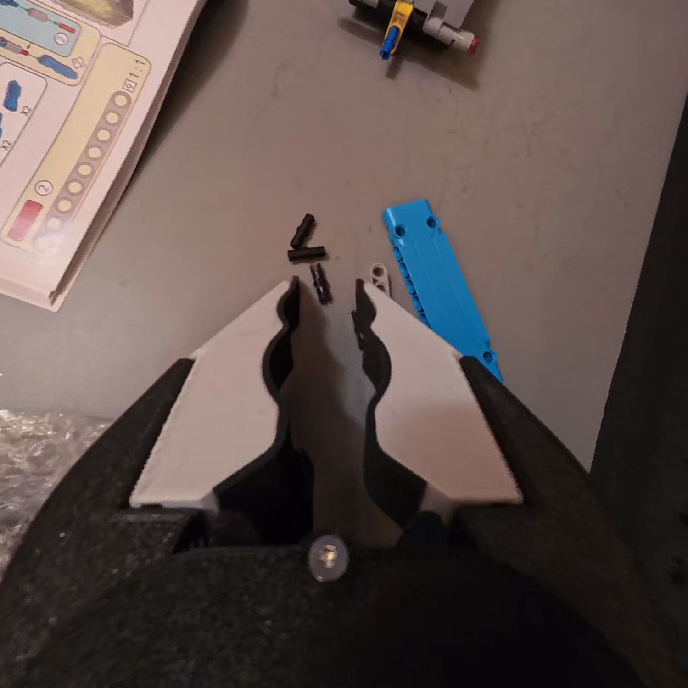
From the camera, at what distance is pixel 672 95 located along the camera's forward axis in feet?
0.72

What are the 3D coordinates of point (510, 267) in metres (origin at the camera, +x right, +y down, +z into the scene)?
(0.079, -0.038, 0.178)

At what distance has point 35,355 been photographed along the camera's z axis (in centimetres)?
13.1

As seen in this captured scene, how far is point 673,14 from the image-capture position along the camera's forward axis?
233 mm

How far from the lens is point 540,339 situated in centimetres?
17.5

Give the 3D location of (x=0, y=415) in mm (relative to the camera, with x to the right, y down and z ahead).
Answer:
(-105, 21, 111)

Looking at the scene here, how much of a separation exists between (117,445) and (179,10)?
0.17 meters

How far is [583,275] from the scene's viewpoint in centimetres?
18.5

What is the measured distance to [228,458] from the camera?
70 millimetres

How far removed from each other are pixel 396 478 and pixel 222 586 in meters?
0.03

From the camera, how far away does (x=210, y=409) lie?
0.262 ft

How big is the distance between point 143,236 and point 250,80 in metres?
0.09

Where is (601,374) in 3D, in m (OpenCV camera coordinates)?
(0.120, 0.013, 0.178)

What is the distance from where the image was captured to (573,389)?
0.17m

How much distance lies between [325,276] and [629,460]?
14.8 cm

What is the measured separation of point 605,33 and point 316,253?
0.24 m

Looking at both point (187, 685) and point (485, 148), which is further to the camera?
point (485, 148)

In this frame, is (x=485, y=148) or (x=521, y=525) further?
(x=485, y=148)

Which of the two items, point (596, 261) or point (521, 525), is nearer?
point (521, 525)

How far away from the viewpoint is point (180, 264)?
146mm

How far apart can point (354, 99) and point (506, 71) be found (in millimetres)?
93
